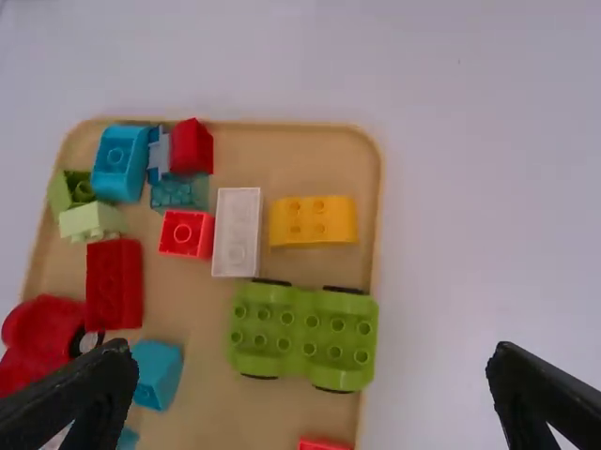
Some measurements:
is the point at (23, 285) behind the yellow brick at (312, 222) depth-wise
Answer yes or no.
Yes

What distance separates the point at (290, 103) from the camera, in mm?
The camera is 292 millimetres from the point at (290, 103).

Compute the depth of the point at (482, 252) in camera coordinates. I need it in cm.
Roughly 24.6 centimetres.

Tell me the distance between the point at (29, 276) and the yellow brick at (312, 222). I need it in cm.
Somewhere around 23.3 centimetres.

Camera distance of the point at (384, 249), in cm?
25.7 centimetres.

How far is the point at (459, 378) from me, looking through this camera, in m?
0.233 metres or so.

